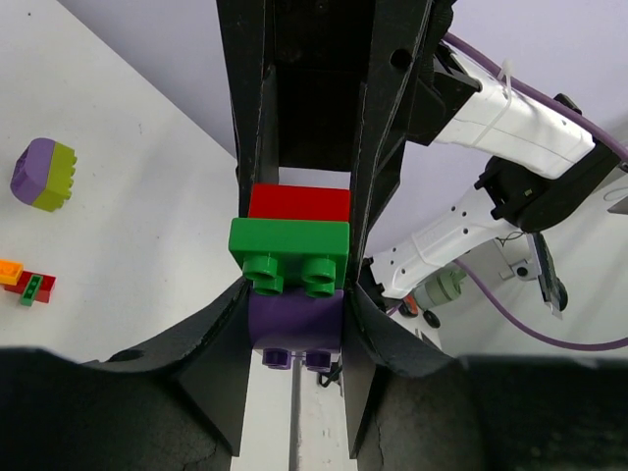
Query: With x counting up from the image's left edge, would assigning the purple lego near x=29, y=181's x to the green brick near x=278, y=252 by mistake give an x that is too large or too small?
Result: too small
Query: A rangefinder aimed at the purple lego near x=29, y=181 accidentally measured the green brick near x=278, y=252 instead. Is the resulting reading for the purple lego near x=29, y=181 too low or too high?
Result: too low
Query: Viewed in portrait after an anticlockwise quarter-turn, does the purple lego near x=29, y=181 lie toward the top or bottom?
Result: bottom
